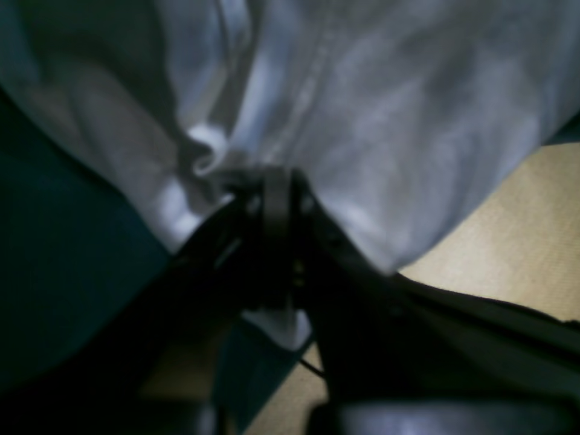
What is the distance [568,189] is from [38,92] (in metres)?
1.545

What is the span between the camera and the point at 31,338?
10.3cm

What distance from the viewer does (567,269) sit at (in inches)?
48.77

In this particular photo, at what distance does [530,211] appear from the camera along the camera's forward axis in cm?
116.9

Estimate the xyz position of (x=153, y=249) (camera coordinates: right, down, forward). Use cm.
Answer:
(-4.7, 1.1, 11.2)

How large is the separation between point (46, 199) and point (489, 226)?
1267 millimetres

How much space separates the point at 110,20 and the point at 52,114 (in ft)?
0.116

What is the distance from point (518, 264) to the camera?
1.173 meters

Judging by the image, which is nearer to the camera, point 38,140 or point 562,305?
point 38,140

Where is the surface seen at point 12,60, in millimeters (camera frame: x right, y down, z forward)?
(-86, -49, 97)

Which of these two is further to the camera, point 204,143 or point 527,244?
point 527,244

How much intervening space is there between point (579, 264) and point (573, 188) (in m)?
0.292

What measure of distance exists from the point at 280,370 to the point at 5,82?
137 mm

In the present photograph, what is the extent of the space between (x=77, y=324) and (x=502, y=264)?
132.6cm

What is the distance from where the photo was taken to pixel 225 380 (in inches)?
4.87

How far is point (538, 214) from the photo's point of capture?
1.180 metres

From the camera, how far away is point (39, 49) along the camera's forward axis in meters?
0.100

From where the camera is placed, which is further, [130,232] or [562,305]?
[562,305]

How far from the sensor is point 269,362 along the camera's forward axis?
128mm

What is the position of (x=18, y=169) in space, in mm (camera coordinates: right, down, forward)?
(-87, -15, 101)

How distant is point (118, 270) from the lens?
11.0cm
